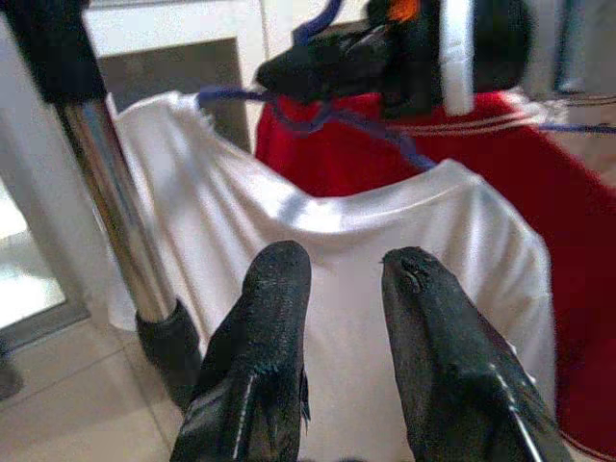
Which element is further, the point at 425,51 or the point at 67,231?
the point at 67,231

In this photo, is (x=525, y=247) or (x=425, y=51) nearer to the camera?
(x=425, y=51)

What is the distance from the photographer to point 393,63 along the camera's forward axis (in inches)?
6.67

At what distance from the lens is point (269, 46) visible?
77.1 cm

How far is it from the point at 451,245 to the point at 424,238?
1.9 cm

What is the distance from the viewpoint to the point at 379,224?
0.910 feet

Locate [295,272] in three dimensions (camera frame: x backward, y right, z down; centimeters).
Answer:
(-8.3, -0.4, 0.9)

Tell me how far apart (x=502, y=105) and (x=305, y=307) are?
0.879 ft

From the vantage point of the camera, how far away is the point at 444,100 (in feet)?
0.57

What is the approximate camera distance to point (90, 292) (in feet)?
3.62

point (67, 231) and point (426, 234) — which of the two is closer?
point (426, 234)

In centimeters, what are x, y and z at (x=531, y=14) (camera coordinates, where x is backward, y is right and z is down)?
(-15.2, 8.7, -8.6)

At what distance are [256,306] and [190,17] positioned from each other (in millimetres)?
725

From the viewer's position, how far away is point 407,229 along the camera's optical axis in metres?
0.28

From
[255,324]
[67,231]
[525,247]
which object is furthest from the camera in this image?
[67,231]

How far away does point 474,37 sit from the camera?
0.512 ft

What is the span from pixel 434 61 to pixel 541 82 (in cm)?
4.6

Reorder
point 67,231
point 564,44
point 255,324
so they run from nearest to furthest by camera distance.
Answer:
1. point 255,324
2. point 564,44
3. point 67,231

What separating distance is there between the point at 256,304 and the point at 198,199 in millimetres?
251

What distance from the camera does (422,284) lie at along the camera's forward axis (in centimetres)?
7.6

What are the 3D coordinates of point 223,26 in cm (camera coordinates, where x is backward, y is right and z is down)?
(-70.0, -16.1, -37.2)

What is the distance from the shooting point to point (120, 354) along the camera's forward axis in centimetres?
111.0

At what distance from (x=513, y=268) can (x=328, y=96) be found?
0.17m
